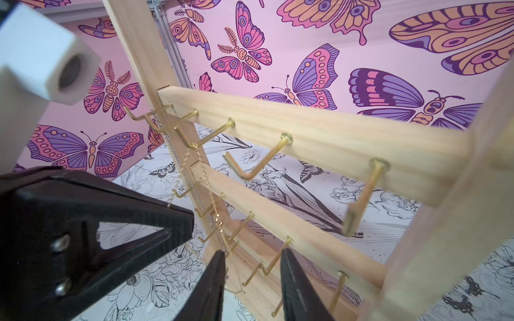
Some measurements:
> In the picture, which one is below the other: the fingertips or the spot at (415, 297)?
The spot at (415, 297).
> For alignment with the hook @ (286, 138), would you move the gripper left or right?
Right.
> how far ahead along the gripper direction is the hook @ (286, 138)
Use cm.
2 centimeters.
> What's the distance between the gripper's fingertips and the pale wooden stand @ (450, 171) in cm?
9 centimeters.
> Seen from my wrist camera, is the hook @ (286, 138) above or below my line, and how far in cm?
Up by 5 centimeters.
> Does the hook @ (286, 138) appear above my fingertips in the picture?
Yes.
